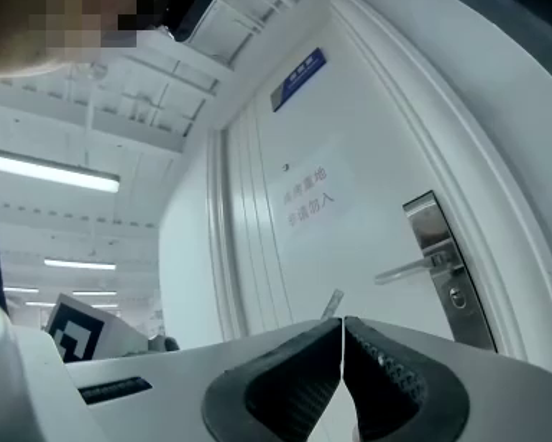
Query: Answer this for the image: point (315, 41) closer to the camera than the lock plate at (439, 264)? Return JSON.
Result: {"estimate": false}
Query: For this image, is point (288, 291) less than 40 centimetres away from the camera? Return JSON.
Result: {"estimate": false}
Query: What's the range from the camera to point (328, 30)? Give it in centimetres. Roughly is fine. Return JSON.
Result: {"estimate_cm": 68}
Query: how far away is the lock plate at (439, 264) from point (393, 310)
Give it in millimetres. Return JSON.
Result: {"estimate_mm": 138}
